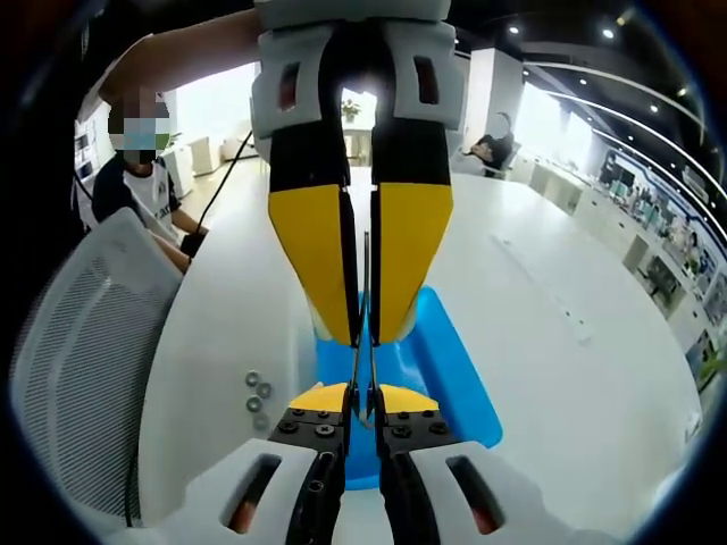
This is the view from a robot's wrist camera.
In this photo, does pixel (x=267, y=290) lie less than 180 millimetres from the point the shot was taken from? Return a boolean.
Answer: false
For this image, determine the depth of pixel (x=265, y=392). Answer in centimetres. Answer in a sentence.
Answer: The estimated depth of pixel (x=265, y=392) from the camera is 19.3 centimetres.
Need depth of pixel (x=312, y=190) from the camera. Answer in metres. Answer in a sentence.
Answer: In this image, the depth of pixel (x=312, y=190) is roughly 0.062 metres.
